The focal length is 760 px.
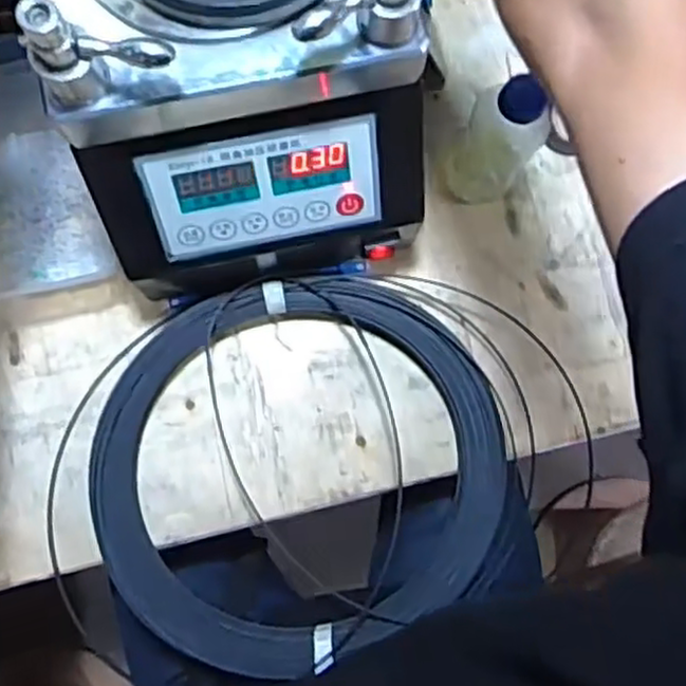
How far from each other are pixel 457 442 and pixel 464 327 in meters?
0.097

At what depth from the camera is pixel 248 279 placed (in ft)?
2.017

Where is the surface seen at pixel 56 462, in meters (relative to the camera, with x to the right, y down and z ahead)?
(-0.232, 0.097, 0.622)

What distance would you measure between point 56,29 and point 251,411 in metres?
0.346

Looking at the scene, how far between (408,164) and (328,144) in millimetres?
59

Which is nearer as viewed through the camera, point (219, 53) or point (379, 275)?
point (219, 53)

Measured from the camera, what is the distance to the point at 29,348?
63.3 centimetres

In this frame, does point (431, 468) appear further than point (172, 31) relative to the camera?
Yes

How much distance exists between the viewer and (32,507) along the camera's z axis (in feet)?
2.028

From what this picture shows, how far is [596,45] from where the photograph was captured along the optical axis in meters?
0.291

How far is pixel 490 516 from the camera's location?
0.596m

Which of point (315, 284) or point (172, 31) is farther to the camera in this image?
point (315, 284)

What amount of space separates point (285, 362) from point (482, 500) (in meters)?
0.195

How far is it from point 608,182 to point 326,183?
263 mm

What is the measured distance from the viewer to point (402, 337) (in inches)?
24.13

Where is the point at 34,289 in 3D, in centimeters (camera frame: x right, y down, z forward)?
(-25.4, -4.5, 62.9)

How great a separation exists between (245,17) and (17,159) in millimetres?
313

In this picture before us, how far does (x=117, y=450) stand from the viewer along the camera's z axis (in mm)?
597

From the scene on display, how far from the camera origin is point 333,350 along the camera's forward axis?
64.3 centimetres

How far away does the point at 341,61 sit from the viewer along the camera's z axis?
42.7 centimetres

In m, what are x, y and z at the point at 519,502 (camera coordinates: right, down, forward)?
(0.140, 0.126, 0.602)
